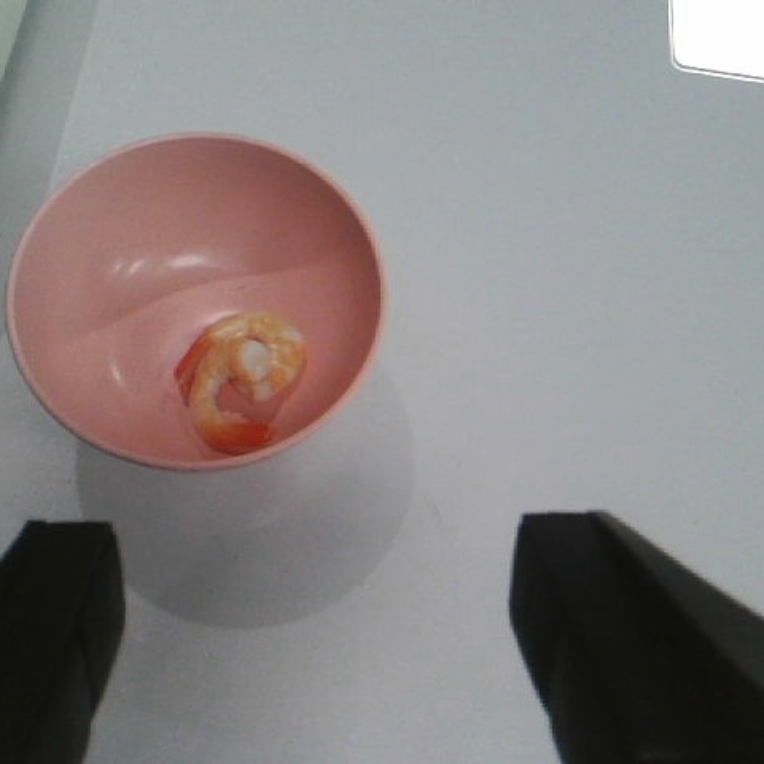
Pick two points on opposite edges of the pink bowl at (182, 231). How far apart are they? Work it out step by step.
True size: about 13.4 cm
Opposite edges: (7, 301), (382, 301)
Size in pixels = 382 - 7 = 375 px
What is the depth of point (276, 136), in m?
0.383
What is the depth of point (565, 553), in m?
0.097
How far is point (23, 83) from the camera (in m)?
0.387
